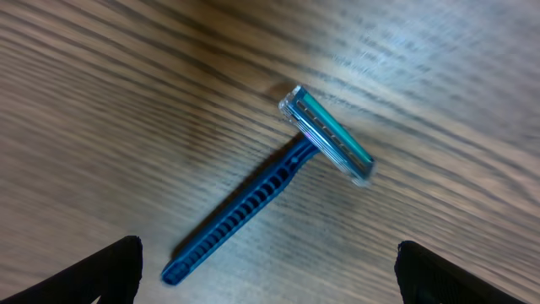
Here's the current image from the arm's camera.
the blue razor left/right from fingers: Right: 1 inch.
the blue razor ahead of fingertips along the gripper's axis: 1 inch.
